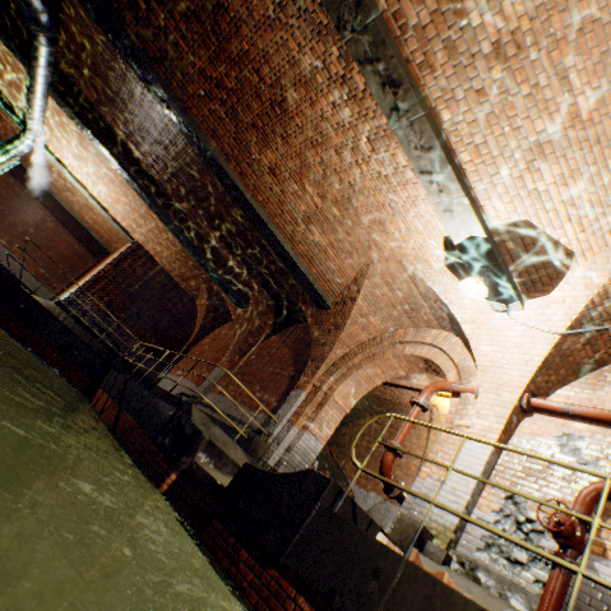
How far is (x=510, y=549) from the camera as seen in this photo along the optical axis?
205 inches

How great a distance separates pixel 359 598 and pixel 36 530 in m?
8.11

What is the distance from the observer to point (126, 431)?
9.64 m

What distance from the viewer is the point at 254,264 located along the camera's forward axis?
42.0ft

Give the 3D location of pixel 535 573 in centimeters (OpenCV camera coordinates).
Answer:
(275, 319, 488)

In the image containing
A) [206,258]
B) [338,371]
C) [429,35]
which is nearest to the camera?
[429,35]

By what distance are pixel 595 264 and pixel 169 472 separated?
7.43 meters

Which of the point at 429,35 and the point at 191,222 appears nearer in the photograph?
the point at 429,35

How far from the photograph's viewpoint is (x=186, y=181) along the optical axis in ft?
37.9

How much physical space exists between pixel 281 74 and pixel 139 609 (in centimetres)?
810

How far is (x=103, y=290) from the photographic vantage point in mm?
16642

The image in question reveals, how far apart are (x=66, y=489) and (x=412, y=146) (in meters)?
9.93

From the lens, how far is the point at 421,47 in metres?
4.82

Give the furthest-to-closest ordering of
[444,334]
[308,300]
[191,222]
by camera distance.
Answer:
[191,222] > [308,300] > [444,334]

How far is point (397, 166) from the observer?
6372 mm

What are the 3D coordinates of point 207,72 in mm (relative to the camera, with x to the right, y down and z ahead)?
(-1845, -4410, 7663)

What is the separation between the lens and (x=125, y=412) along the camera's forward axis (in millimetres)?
10652

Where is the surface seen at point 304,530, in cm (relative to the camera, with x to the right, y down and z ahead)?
(-1, 241, 443)

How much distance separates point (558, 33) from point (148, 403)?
33.1ft

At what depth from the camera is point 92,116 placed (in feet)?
38.3

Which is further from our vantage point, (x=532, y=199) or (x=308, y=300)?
(x=308, y=300)

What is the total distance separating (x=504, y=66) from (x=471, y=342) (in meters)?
4.45

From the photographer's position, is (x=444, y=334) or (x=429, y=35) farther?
(x=444, y=334)
